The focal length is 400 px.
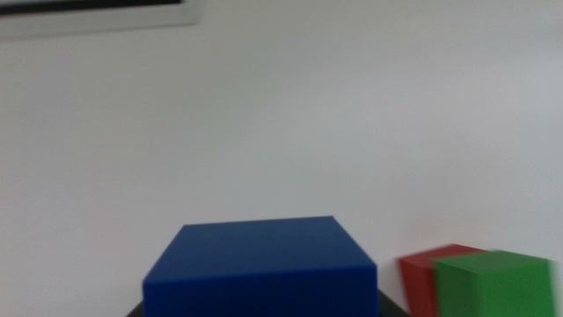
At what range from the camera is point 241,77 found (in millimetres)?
295

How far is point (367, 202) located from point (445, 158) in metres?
0.069

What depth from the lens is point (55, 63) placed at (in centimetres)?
28.6

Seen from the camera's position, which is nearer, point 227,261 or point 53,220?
point 227,261

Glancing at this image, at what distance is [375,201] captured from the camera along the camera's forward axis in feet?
0.978

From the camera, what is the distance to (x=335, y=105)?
11.79 inches

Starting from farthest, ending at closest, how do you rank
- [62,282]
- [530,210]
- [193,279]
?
[530,210] > [62,282] > [193,279]

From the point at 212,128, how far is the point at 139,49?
0.254 ft

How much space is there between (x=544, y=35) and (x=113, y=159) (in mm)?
343

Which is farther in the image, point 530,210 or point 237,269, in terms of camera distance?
point 530,210

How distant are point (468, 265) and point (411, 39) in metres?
0.171

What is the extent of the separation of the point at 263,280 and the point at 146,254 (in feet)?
0.770

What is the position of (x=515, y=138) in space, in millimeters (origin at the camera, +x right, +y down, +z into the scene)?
(181, -16, 310)

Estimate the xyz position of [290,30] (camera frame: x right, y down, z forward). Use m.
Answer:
(0.007, -0.096, 0.300)

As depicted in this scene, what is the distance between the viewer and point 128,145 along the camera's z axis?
0.285 m

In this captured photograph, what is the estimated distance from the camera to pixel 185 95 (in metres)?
0.290

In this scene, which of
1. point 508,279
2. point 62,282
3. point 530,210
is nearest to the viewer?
point 508,279

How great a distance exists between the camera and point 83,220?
28.0 centimetres

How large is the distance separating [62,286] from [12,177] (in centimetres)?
8.3

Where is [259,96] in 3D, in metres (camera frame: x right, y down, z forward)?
(-0.016, -0.046, 0.295)

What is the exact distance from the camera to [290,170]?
295mm

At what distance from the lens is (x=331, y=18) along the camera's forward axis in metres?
0.303

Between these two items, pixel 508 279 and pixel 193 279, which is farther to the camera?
pixel 508 279
